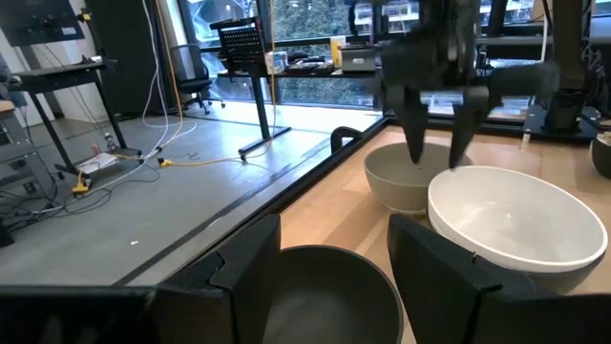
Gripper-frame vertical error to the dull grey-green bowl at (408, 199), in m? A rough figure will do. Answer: down by 0.11 m
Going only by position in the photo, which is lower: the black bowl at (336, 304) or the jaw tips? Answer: the black bowl at (336, 304)
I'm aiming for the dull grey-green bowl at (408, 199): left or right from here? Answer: right
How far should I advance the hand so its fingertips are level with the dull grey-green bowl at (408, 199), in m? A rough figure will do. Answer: 0.27 m
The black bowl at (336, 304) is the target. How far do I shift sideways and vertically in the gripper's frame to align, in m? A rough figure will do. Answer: right by 0.02 m; down by 0.16 m
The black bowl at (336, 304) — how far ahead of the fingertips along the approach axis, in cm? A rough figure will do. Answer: 14 cm
